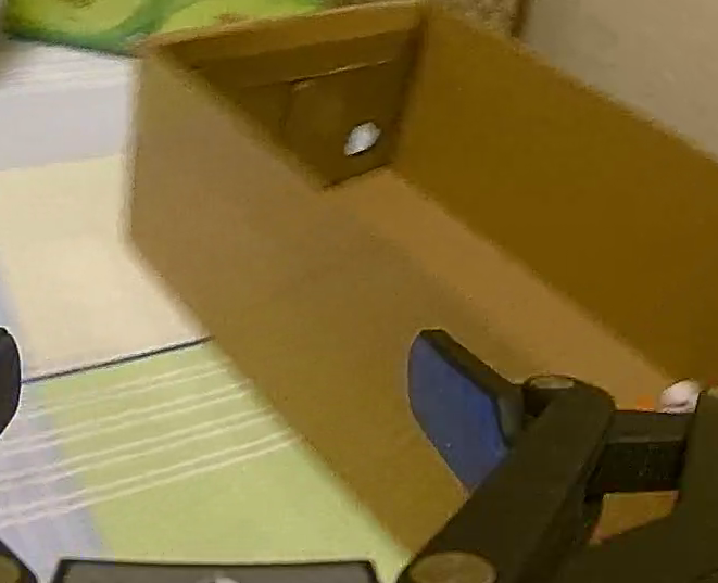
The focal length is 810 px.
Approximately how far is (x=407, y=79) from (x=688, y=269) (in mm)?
223

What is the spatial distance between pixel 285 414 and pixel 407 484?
80 mm

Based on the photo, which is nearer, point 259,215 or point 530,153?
point 259,215

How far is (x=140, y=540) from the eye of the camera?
0.312m

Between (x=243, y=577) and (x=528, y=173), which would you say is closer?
(x=243, y=577)

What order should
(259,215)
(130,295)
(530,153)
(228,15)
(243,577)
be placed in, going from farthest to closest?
1. (228,15)
2. (530,153)
3. (130,295)
4. (259,215)
5. (243,577)

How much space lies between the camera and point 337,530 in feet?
1.113

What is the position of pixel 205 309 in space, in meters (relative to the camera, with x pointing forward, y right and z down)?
(0.399, -0.076, 0.010)

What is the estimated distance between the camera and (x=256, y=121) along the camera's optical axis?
0.452 metres

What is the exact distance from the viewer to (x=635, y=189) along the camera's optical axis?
43.4 cm

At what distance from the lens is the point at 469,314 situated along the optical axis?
25.7 centimetres

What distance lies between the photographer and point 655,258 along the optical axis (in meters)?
0.439

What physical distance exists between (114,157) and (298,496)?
0.908ft

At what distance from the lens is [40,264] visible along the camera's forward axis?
1.372 ft

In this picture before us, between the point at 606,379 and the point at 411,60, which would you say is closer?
the point at 606,379

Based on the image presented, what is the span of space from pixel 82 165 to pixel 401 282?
0.298m

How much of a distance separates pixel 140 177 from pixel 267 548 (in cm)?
20.0

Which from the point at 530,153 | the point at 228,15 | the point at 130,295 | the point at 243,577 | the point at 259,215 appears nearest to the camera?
the point at 243,577

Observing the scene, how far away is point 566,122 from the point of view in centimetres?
45.3

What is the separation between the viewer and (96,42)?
0.603m

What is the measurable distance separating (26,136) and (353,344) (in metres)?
0.318

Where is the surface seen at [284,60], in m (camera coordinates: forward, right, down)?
(0.437, -0.041, -0.128)

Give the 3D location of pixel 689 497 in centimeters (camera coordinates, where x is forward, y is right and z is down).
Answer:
(7.9, 3.5, 2.3)
